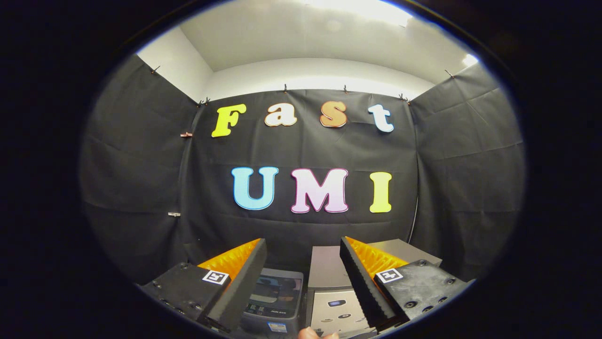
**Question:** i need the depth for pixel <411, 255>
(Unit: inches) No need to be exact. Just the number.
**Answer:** 14

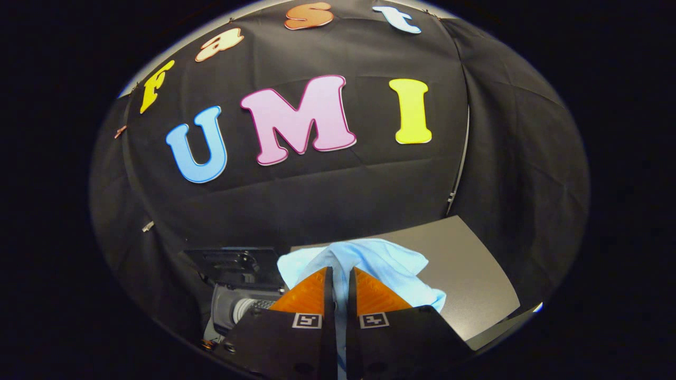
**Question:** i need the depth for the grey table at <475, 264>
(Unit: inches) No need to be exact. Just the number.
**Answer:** 9

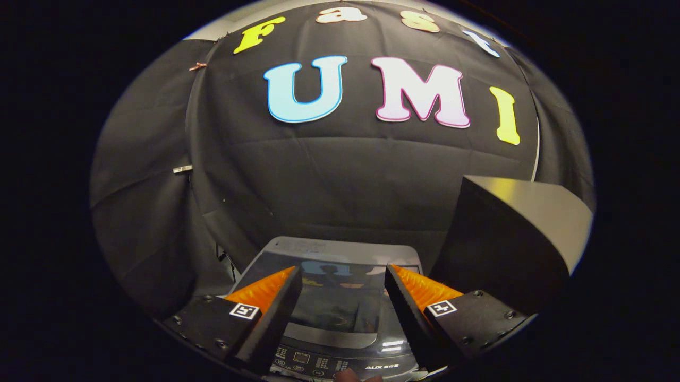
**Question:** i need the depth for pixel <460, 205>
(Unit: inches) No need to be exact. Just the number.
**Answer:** 9

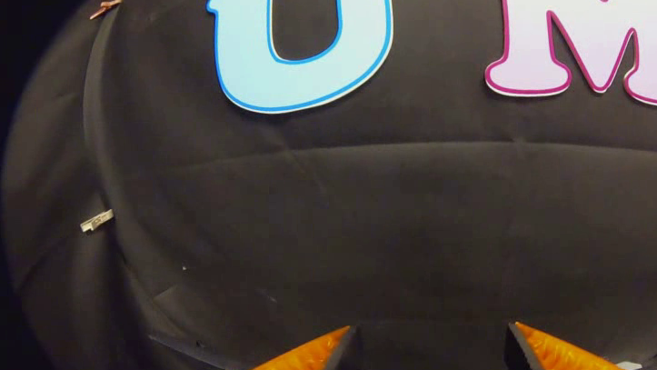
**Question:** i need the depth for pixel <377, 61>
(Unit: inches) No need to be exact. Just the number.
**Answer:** 14

